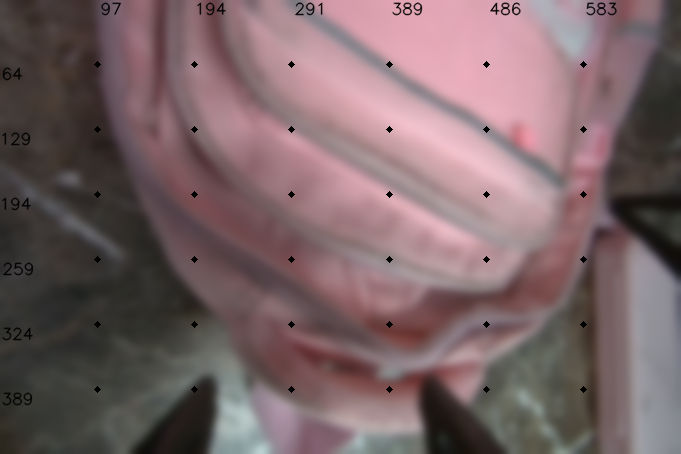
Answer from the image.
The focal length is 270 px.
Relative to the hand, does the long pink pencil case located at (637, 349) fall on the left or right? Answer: Right.
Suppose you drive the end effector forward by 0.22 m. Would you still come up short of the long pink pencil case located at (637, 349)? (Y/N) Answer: N.
